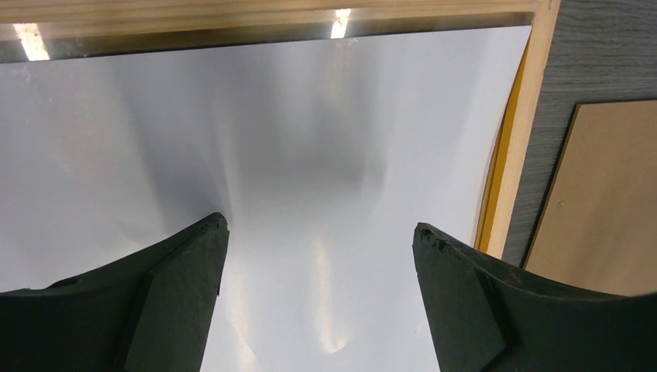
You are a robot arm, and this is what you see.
Compared with the jaws, the brown backing board near column 594, row 249 is off to the right.
Along the tool axis, the brown backing board near column 594, row 249 sits beyond the tool tip by 6.4 cm.
